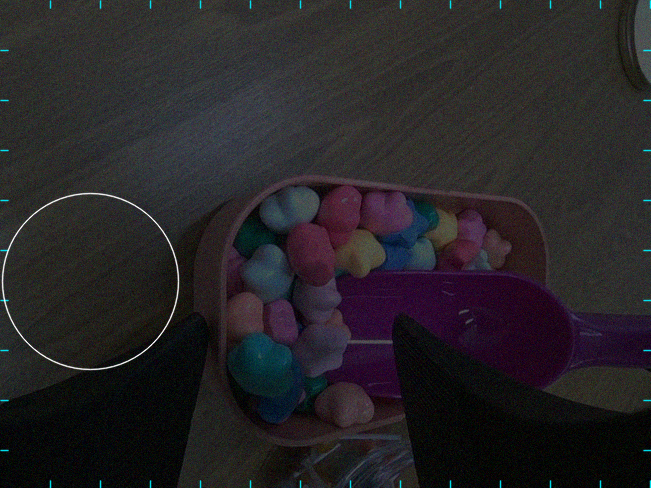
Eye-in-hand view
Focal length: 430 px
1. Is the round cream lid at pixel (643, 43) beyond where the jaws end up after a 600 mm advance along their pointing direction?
no
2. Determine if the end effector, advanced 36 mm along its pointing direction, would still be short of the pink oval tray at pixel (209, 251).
no
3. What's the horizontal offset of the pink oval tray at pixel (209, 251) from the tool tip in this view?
left 32 mm
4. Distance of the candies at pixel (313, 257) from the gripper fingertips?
23 mm
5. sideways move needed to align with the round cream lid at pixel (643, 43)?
right 281 mm
